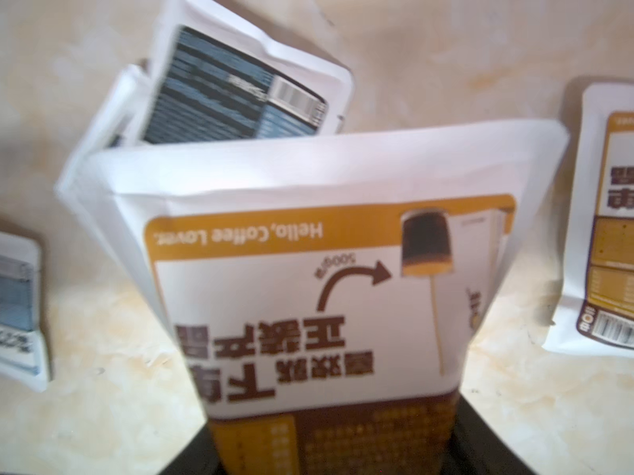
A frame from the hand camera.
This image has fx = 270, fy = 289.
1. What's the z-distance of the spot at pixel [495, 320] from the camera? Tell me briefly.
Around 0.143m.
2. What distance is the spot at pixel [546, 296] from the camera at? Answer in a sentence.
The spot at pixel [546, 296] sits about 0.134m away.
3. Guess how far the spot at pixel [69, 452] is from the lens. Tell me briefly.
0.264m.
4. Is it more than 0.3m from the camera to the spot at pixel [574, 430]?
Nope.
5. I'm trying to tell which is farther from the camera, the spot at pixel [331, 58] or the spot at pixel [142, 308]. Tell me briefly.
Probably the spot at pixel [142, 308].
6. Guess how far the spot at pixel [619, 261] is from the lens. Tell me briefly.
0.106m, roughly.
